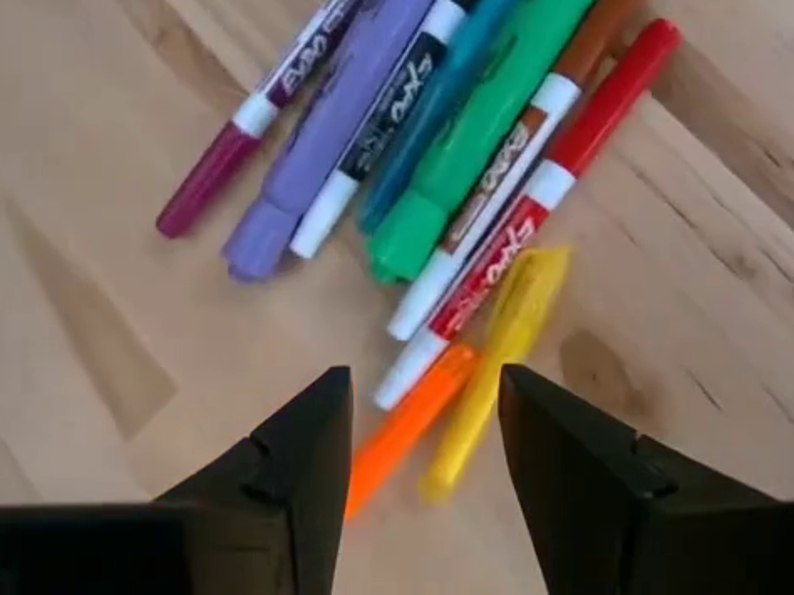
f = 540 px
(1) Suppose a light puff of air blows the red marker near (546, 168) slightly toward the camera's right. Do the red marker near (546, 168) and the orange marker near (404, 431) end up further apart or closer together?
Solution: Further apart
(2) If one arm comes in from the left edge of the photo and another from the right, which arm is farther from the red marker near (546, 168), right or left?
Solution: Left
(3) If fog creeps into the image from the bottom edge, which of the orange marker near (404, 431) or the red marker near (546, 168) is swallowed first?
Solution: The orange marker
(4) If the arm picks up the purple marker near (335, 134) and sets it down on the green marker near (479, 134), is its sideways motion in the image rightward?
Solution: Yes
